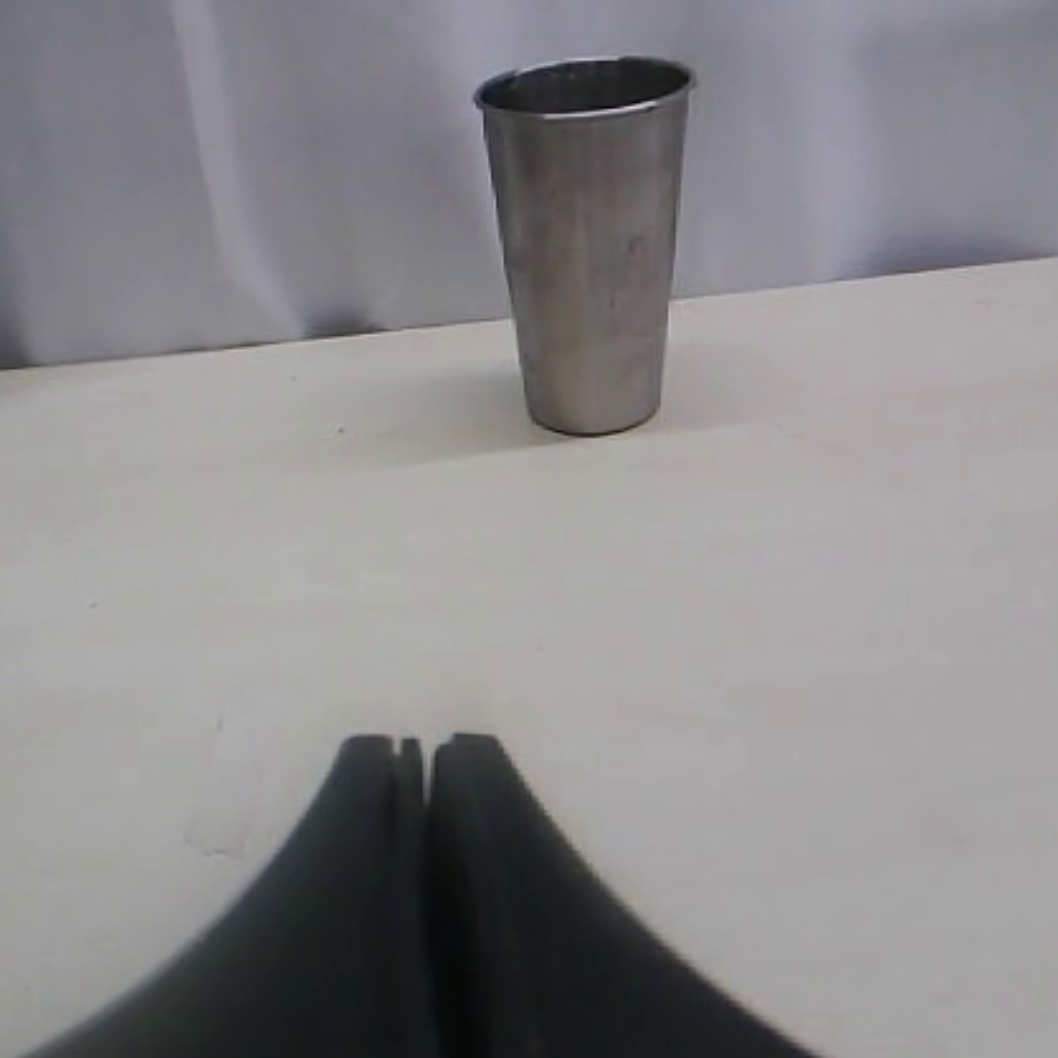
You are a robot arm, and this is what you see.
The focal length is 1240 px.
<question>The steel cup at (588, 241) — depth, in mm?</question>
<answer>Looks like 497 millimeters.</answer>
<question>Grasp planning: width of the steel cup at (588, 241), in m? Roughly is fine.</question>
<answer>Somewhere near 0.07 meters.</answer>
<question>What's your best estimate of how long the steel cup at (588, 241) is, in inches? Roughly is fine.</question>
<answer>Maybe 6 inches.</answer>
